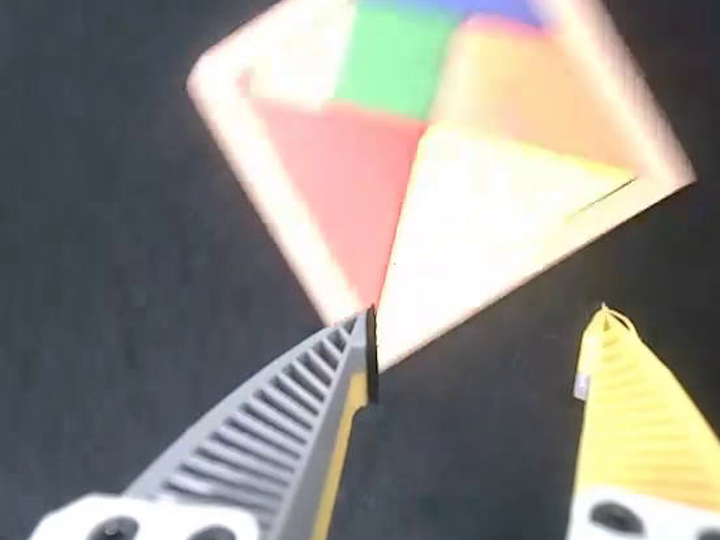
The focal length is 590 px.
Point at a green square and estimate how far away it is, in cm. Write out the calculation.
Pixel: (389, 75)
Endpoints: (383, 109), (409, 7)
Span in pixels = √((409 − 383)² + (109 − 7)²) = 105 px
True span ≈ 3.5 cm
Depth = focal length × true span / span in pixels = 590 × 3.5 / 105 = 19.7 cm
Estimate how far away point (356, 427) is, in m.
0.21
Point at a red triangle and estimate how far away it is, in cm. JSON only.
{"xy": [346, 155], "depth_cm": 20.3}
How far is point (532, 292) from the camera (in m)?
0.20
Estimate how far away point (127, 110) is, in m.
0.21
